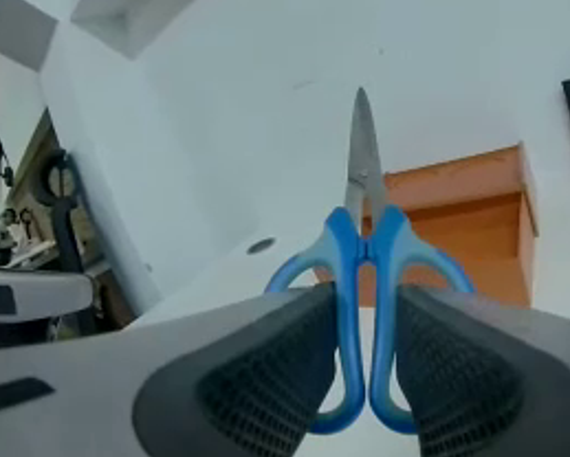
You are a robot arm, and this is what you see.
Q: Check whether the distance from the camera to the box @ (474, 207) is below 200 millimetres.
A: no
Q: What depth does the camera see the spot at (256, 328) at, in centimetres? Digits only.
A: 9.3
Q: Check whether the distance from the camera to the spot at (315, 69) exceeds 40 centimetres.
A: yes
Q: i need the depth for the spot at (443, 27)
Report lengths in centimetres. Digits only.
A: 39.6
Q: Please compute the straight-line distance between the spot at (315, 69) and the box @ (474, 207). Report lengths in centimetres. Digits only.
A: 38.2
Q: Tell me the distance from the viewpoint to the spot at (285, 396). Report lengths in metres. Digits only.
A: 0.099
